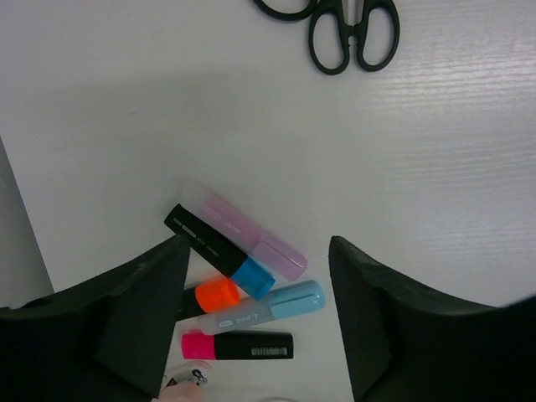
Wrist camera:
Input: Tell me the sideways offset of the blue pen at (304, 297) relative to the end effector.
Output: right 34 mm
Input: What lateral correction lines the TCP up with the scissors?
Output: right 55 mm
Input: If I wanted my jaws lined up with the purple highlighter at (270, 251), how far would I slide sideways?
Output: right 6 mm
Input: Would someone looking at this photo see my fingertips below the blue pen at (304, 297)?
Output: no
